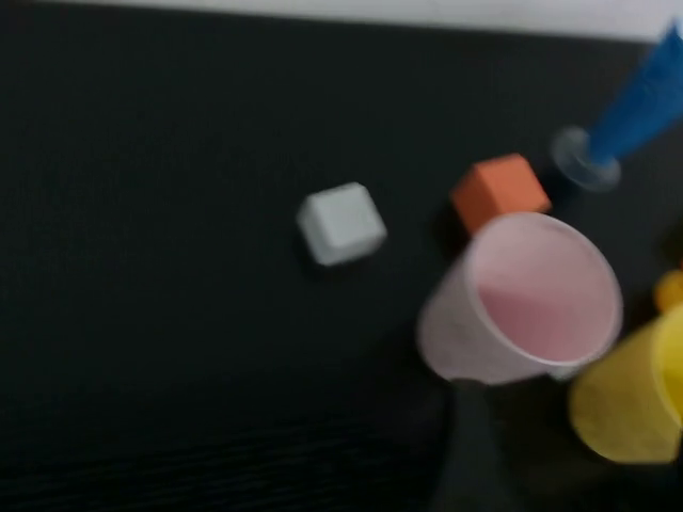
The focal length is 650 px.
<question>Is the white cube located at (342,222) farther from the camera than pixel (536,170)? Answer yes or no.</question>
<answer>no</answer>
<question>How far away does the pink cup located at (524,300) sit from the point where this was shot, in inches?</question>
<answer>~13.7 inches</answer>
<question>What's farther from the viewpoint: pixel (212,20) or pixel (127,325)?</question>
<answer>pixel (212,20)</answer>
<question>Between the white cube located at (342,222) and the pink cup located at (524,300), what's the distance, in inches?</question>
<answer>~4.3 inches</answer>
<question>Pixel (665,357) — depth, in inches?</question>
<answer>~12.1 inches</answer>
